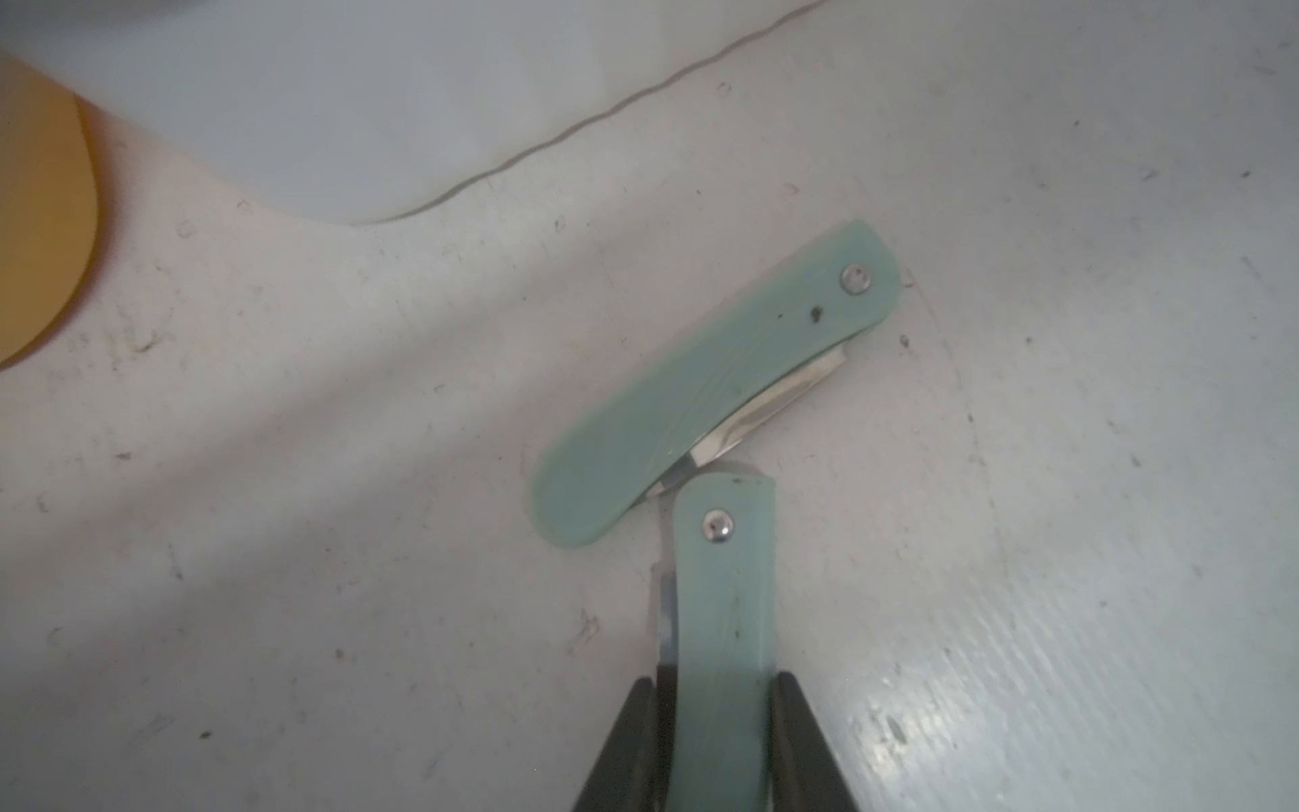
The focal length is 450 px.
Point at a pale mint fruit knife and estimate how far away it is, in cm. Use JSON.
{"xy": [768, 348], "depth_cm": 10.0}
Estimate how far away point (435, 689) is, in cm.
10.1
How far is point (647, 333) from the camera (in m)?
0.110
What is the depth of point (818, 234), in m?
0.111
